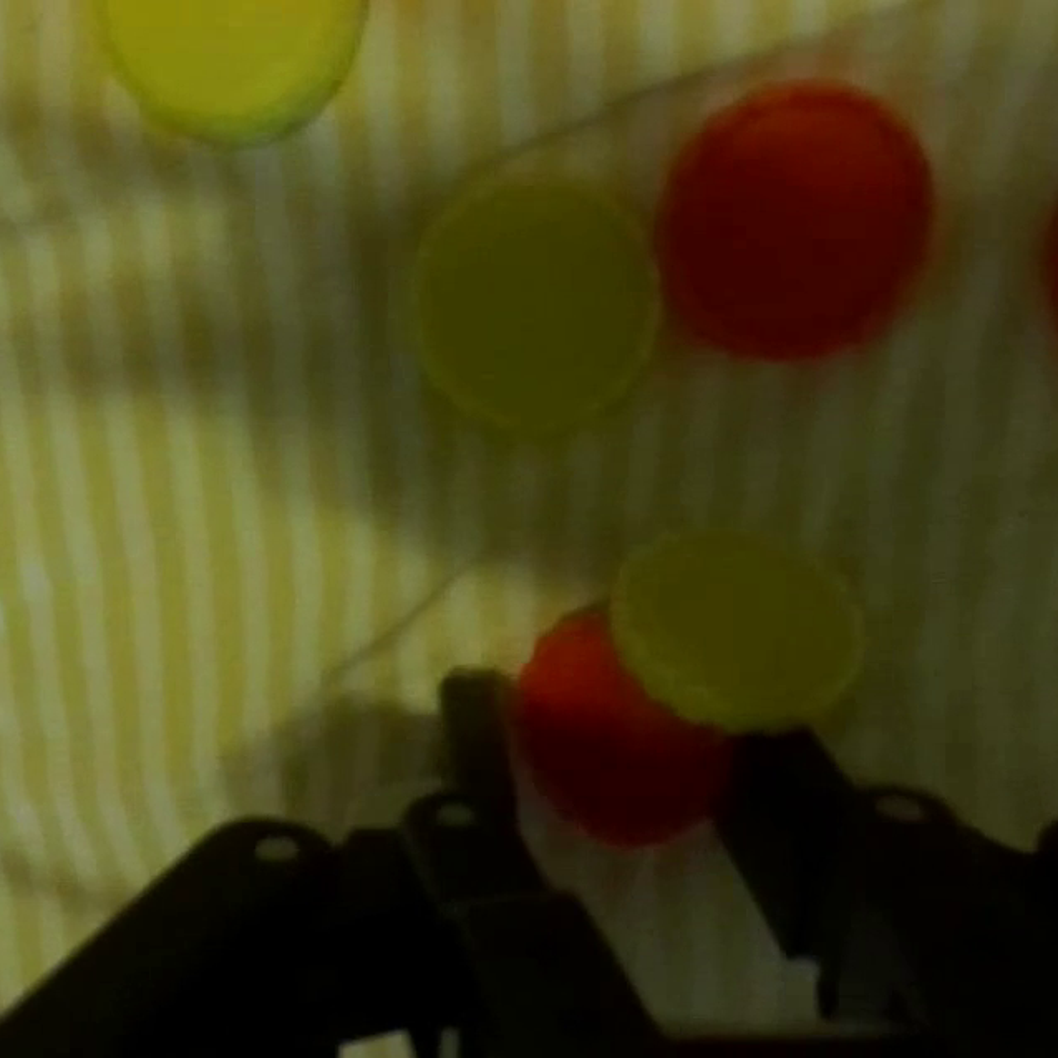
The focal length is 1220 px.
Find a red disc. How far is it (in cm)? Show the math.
Location: (796, 204)
Edges: (794, 83), (794, 359)
Span in pixels = 359 − 83 = 276 px
Physical span ≈ 3.2 cm
Depth = focal length × physical span ÷ span in pixels = 1220 × 3.2 ÷ 276 = 14.1 cm
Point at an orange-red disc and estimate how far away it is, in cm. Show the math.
Location: (627, 768)
Edges: (529, 660), (692, 826)
Span in pixels = √((692 − 529)² + (826 − 660)²) = 233 px
Physical span ≈ 3.0 cm
Depth = focal length × physical span ÷ span in pixels = 1220 × 3.0 ÷ 233 = 15.7 cm
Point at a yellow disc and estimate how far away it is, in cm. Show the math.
Location: (730, 611)
Edges: (614, 594), (857, 671)
Span in pixels = √((857 − 614)² + (671 − 594)²) = 255 px
Physical span ≈ 3.0 cm
Depth = focal length × physical span ÷ span in pixels = 1220 × 3.0 ÷ 255 = 14.4 cm
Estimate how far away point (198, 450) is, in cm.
16.8
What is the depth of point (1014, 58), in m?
0.139
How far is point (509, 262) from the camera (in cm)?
15.2
